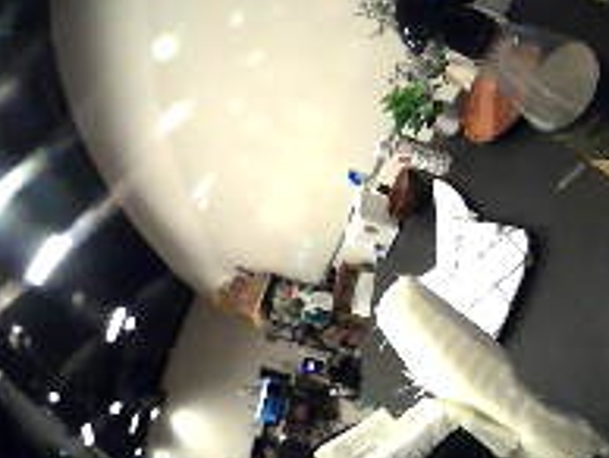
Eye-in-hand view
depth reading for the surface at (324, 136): 100 cm
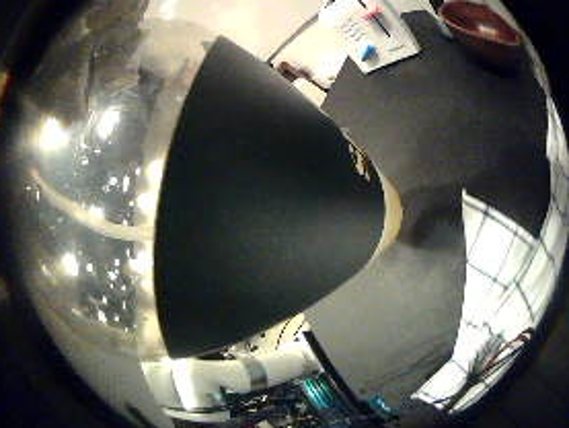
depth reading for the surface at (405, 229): 18 cm
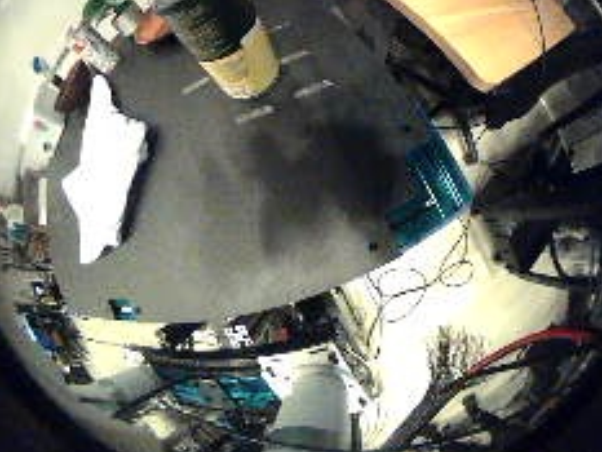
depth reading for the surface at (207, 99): 21 cm
